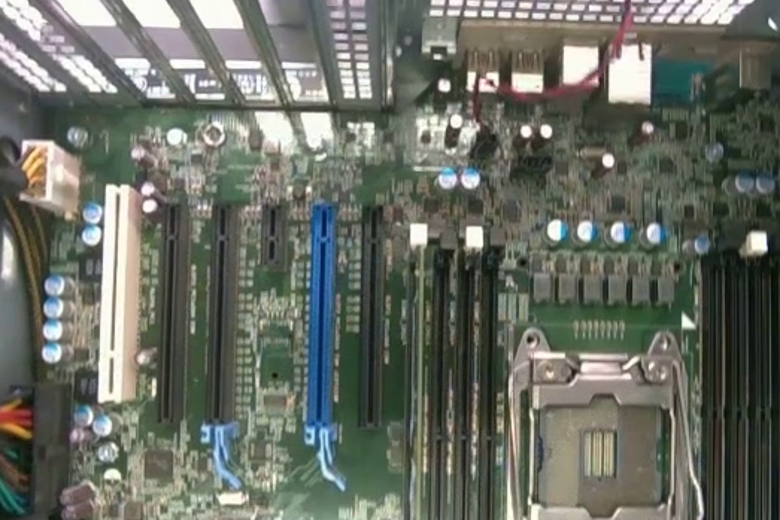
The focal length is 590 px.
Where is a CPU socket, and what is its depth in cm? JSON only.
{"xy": [598, 440], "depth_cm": 24.3}
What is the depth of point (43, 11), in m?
0.179
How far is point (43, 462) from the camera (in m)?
0.223
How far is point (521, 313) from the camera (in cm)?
24.7
